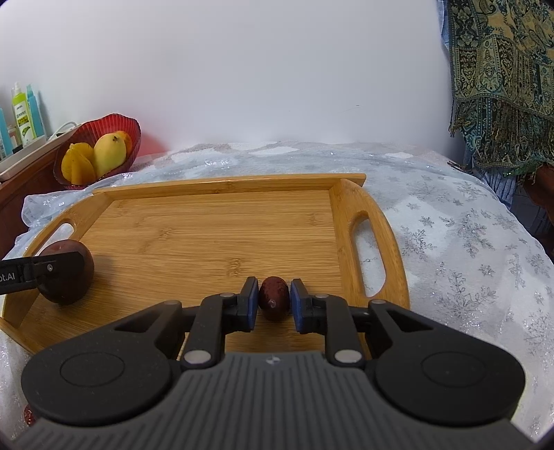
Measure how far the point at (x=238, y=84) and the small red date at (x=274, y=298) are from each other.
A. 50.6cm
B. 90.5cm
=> A.
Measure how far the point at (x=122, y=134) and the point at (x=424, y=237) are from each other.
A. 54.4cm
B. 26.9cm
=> A.
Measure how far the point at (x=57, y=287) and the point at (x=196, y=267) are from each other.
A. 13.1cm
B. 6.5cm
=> A.
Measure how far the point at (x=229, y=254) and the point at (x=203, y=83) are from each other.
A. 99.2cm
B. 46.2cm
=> B.
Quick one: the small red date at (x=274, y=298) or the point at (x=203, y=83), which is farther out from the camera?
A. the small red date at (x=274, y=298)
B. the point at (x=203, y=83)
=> B.
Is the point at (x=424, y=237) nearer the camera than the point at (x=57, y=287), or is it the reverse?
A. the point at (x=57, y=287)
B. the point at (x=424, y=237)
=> A.
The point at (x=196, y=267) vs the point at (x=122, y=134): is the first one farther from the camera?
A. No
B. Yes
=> A.
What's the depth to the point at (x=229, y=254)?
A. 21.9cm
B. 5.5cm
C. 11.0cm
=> A.
